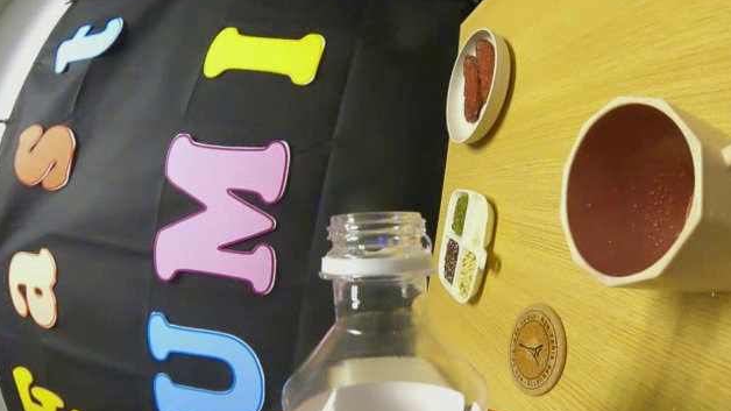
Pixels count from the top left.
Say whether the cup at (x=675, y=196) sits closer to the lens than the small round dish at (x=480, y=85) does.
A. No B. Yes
B
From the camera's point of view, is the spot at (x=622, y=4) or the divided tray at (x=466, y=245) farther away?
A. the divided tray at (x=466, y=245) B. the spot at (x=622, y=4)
A
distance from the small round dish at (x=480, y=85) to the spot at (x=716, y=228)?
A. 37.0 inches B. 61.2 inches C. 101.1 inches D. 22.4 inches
D
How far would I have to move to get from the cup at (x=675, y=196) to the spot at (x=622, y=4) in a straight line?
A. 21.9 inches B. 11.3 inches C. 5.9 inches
B
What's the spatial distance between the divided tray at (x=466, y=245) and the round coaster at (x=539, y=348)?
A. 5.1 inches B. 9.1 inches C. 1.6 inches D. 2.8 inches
B
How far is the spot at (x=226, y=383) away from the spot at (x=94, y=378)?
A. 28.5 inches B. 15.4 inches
B
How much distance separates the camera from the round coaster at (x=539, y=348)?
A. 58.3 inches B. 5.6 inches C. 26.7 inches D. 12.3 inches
D
